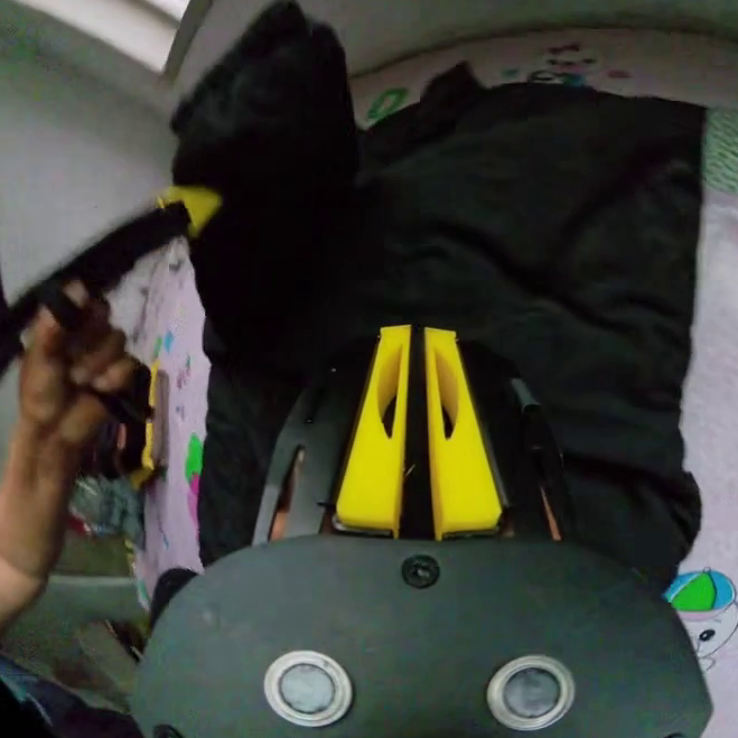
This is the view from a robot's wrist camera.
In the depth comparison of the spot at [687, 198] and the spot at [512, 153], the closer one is the spot at [687, 198].
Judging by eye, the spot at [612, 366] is 15.1 centimetres from the camera.
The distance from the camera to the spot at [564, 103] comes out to 15.9 centimetres.
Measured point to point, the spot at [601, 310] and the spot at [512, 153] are 13.5 centimetres apart.
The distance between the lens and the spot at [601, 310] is 15.4 centimetres.
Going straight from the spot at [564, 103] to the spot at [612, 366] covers 21.4 centimetres.
